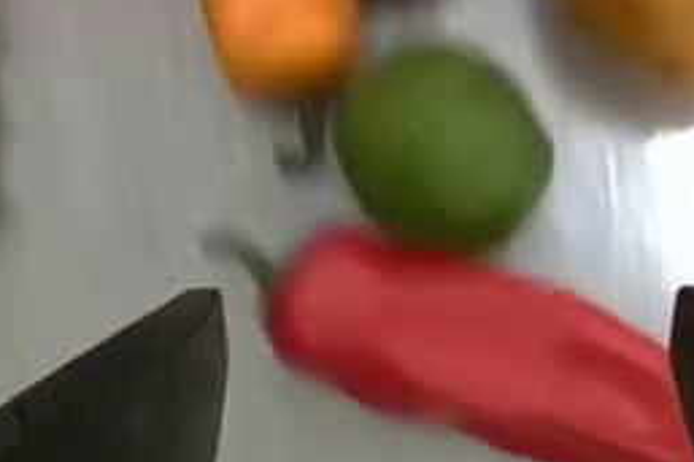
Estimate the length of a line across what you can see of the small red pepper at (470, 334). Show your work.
Physical size ≈ 3.8 cm
Edges: (440, 423), (491, 272)
Size in the image = √((491 − 440)² + (423 − 272)²) = 159 px
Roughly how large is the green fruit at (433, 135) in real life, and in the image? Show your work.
Physical size ≈ 5.1 cm
Edges: (387, 58), (498, 243)
Size in the image = √((498 − 387)² + (243 − 58)²) = 216 px
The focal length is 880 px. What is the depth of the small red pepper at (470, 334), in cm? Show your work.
Distance = focal length × physical size ÷ size in the image = 880 × 3.8 ÷ 159 = 21.0 cm
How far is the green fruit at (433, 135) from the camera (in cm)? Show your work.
Distance = focal length × physical size ÷ size in the image = 880 × 5.1 ÷ 216 = 20.8 cm
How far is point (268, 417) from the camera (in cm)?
23.8
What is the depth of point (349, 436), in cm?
23.4
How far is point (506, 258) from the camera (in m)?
0.231
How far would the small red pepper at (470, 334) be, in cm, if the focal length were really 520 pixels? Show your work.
Distance = focal length × physical size ÷ size in the image = 520 × 3.8 ÷ 159 = 12.4 cm
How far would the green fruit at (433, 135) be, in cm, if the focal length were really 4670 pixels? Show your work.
Distance = focal length × physical size ÷ size in the image = 4670 × 5.1 ÷ 216 = 110.3 cm
